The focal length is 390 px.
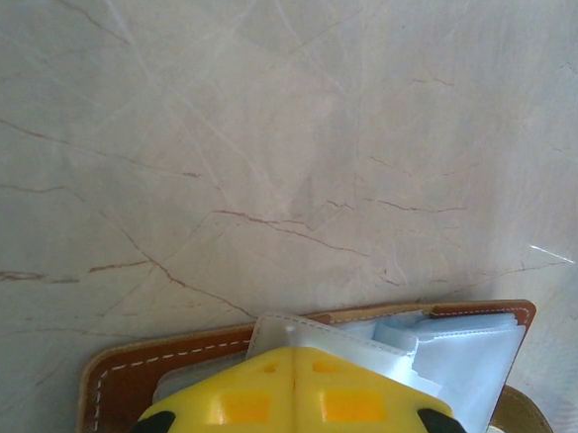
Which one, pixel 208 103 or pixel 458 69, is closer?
pixel 208 103

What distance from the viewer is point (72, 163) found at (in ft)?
0.19

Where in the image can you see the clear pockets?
(454, 351)

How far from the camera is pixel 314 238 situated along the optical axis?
0.09 m

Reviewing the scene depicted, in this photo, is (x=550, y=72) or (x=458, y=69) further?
(x=550, y=72)

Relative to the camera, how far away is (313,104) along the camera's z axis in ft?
0.26

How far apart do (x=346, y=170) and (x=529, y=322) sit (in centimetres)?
11.2

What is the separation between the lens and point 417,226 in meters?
0.12

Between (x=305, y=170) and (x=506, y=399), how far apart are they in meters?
0.15

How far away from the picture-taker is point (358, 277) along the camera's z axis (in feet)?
0.35

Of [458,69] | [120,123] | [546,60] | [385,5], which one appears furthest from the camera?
[546,60]

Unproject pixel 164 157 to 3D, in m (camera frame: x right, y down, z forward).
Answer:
(-0.021, -0.010, 0.066)

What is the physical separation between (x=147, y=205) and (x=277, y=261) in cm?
3.3

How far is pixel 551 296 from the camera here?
0.21 m

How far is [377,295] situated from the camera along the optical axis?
11.5cm

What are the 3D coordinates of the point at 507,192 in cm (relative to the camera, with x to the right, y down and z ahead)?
(8.0, -0.9, 14.0)

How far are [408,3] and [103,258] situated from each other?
8.2 cm

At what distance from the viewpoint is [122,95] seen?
0.06 metres
